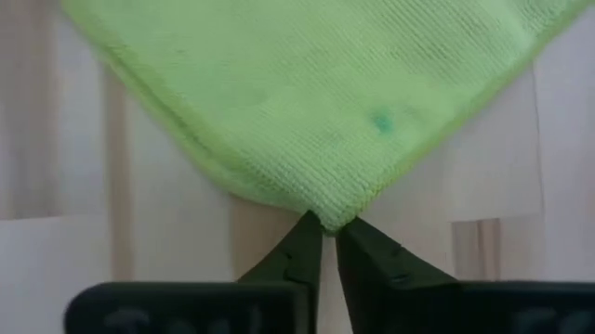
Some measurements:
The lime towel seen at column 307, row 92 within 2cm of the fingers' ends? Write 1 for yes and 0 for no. 0
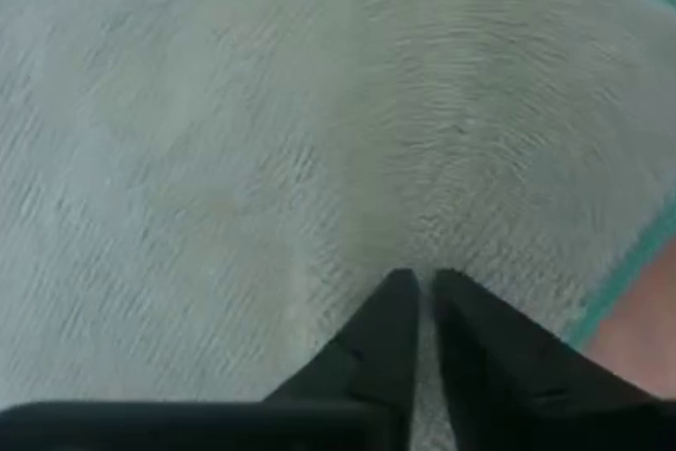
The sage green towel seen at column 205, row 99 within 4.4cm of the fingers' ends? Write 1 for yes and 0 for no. 0
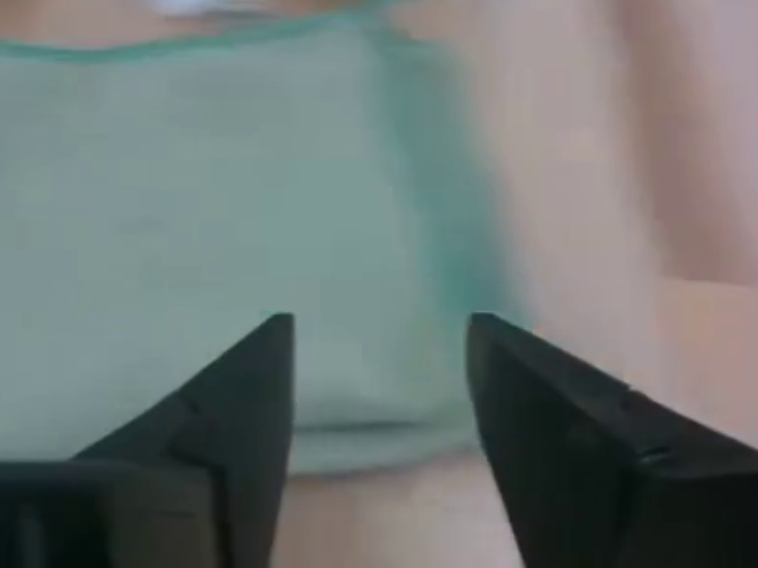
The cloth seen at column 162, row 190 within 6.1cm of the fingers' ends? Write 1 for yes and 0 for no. 0
